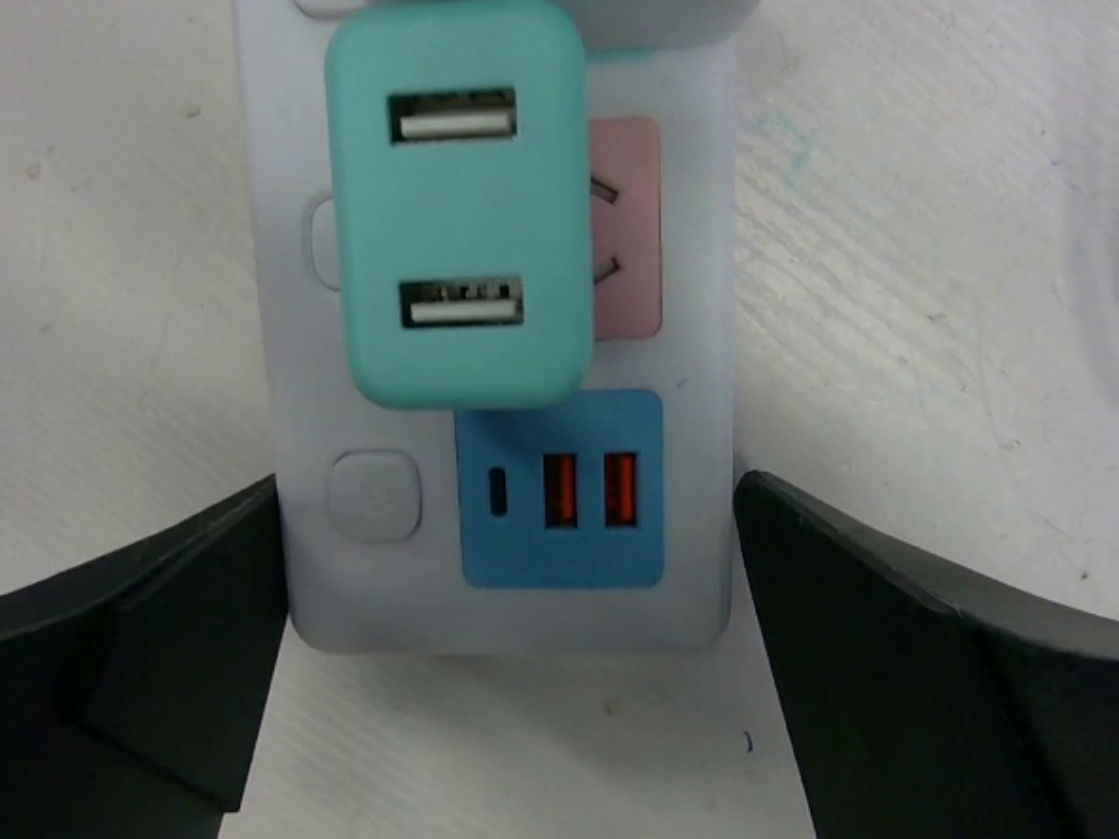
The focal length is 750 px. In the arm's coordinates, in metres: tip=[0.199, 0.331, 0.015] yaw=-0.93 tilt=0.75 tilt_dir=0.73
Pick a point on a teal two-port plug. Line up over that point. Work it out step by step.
Teal two-port plug: at (457, 97)
Where the gripper would land: (521, 491)
Offset right in the picture: about 0.001 m
Offset up in the picture: about 0.058 m
Picture right, in the arm's axes = (cos(yaw), sin(yaw)) = (cos(-0.93), sin(-0.93)) = (0.598, -0.802)
Picture up, in the arm's axes = (-sin(yaw), cos(yaw)) = (0.802, 0.598)
Move = offset right * picture right + offset up * picture up = 0.001 * (0.598, -0.802) + 0.058 * (0.802, 0.598) = (0.047, 0.034) m
Goal = tip + move = (0.199, 0.331) + (0.047, 0.034) = (0.246, 0.365) m
Length of the move = sqrt(0.047^2 + 0.034^2) = 0.058 m
Lined up to begin with (within 0.02 m)? 0.058 >= 0.02, so no
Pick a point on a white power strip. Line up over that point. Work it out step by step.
White power strip: at (368, 474)
Where the gripper would land: (521, 491)
Offset right in the picture: about -0.022 m
Offset up in the picture: about 0.010 m
Picture right, in the arm's axes = (cos(yaw), sin(yaw)) = (cos(-0.93), sin(-0.93)) = (0.598, -0.802)
Picture up, in the arm's axes = (-sin(yaw), cos(yaw)) = (0.802, 0.598)
Move = offset right * picture right + offset up * picture up = -0.022 * (0.598, -0.802) + 0.010 * (0.802, 0.598) = (-0.005, 0.024) m
Goal = tip + move = (0.199, 0.331) + (-0.005, 0.024) = (0.194, 0.355) m
Length of the move = sqrt((-0.005)^2 + 0.024^2) = 0.025 m
Lined up to begin with (within 0.02 m)? 0.025 >= 0.02, so no
